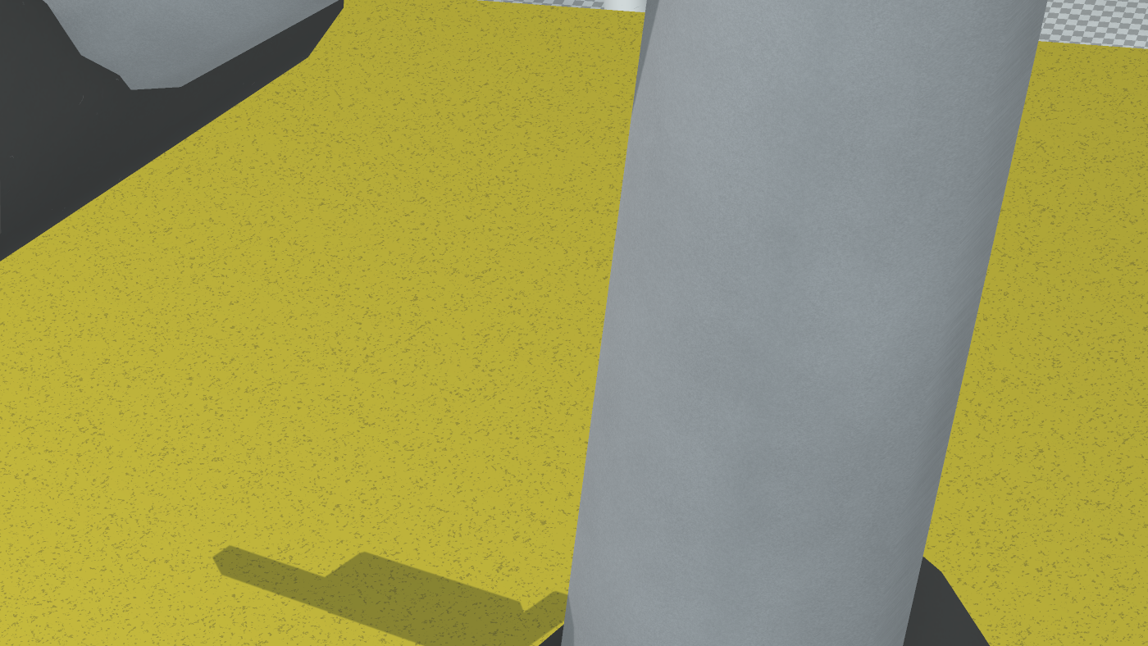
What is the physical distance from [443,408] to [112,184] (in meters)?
0.461

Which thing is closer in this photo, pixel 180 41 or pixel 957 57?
pixel 957 57

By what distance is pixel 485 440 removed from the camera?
125.9 centimetres

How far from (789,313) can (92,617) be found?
1.707 ft

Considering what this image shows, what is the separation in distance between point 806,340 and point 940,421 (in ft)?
0.174

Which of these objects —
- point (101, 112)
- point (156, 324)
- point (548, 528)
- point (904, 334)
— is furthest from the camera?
point (156, 324)

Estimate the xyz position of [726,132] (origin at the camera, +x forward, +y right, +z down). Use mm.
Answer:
(706, 28, -36)

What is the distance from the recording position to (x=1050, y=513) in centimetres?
119.9

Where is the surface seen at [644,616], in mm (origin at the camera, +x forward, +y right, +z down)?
(798, 15, 62)

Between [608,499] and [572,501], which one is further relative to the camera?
[572,501]

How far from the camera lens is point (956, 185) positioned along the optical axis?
2.346 ft

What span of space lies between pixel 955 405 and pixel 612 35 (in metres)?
0.711

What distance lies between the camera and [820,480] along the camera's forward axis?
759 millimetres

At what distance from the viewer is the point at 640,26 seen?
1.477 metres

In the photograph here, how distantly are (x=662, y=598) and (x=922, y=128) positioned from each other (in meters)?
0.139

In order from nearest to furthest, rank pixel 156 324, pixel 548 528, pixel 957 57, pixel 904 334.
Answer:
1. pixel 957 57
2. pixel 904 334
3. pixel 548 528
4. pixel 156 324

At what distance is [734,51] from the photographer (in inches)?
27.30

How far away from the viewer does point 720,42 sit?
695mm

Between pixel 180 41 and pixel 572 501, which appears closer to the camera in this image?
pixel 180 41

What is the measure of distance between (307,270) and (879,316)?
2.116 feet

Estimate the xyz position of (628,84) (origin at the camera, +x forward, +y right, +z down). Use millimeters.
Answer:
(1442, 21, -91)

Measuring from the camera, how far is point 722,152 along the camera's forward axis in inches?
27.92

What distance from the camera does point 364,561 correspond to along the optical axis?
121.1 cm
